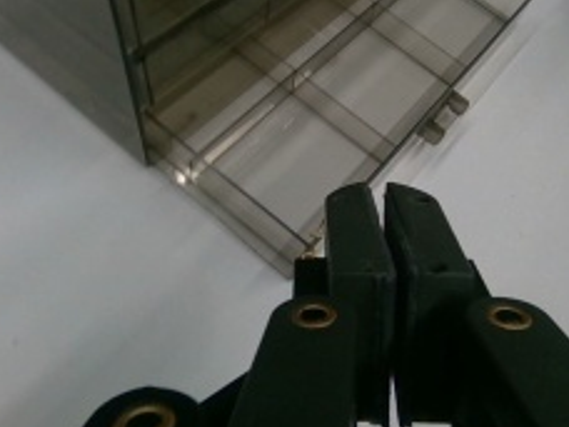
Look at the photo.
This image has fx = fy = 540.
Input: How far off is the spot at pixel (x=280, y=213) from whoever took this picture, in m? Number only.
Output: 0.258
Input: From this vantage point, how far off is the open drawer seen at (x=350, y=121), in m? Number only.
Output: 0.286
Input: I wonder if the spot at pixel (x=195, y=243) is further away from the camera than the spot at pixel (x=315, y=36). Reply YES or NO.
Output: NO
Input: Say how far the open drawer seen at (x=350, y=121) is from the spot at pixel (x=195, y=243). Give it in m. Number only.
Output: 0.104
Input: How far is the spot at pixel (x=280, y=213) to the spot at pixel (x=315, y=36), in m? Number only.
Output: 0.116
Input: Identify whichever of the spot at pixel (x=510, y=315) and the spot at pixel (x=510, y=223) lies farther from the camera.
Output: spot at pixel (x=510, y=223)
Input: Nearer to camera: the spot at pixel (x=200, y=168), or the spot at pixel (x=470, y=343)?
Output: spot at pixel (x=470, y=343)
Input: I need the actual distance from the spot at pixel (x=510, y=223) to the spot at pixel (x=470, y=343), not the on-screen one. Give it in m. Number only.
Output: 0.220
